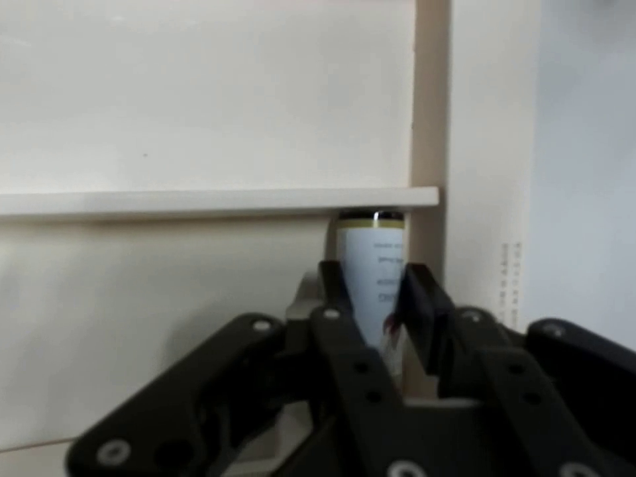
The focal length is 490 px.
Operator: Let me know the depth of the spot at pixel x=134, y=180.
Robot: 0.167 metres
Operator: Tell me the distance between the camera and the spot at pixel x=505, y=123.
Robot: 0.184 metres
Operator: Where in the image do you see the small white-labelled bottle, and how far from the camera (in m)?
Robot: x=374, y=284, 0.158 metres
